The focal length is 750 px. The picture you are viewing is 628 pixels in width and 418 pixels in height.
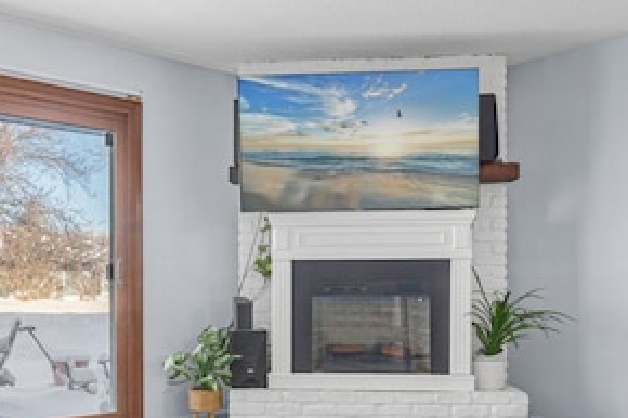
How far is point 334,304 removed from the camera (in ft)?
15.6

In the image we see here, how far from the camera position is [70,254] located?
4.53 metres

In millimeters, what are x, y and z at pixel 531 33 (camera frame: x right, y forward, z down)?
(1286, 4622, -1023)

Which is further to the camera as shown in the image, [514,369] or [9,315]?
[514,369]

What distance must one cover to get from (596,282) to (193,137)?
277 cm

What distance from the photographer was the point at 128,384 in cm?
465

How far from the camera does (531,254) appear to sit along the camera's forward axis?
509 cm

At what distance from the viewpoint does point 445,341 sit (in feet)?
15.1

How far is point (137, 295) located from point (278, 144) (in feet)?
4.32

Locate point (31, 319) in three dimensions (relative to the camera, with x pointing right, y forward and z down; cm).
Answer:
(-169, 435, 67)

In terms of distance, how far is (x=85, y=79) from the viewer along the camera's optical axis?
455cm

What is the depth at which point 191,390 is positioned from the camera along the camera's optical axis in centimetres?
460

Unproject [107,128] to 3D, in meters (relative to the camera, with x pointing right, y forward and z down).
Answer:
(-1.31, 4.73, -0.49)

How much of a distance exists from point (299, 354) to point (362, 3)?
2.11 m

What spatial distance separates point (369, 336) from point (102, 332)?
5.56 feet

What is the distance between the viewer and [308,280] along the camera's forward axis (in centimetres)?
475

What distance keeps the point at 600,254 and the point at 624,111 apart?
0.87m

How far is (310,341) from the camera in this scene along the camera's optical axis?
4.68m

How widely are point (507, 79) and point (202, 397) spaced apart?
2.98 meters
